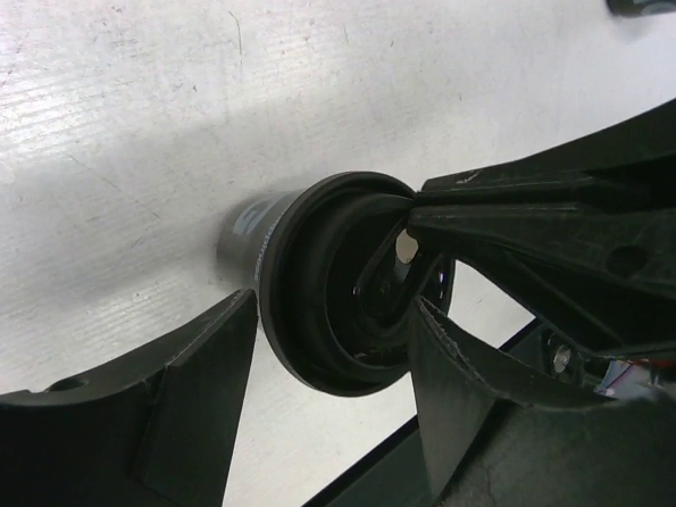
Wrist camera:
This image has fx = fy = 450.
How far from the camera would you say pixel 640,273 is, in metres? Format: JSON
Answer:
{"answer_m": 0.099}
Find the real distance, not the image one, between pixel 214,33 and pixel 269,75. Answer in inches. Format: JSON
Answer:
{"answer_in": 1.4}
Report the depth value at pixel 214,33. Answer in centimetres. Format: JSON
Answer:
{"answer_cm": 22.2}
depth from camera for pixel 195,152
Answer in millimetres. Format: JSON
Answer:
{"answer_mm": 226}
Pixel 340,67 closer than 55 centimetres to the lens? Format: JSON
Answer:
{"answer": true}
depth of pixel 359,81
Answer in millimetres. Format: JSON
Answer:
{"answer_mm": 274}
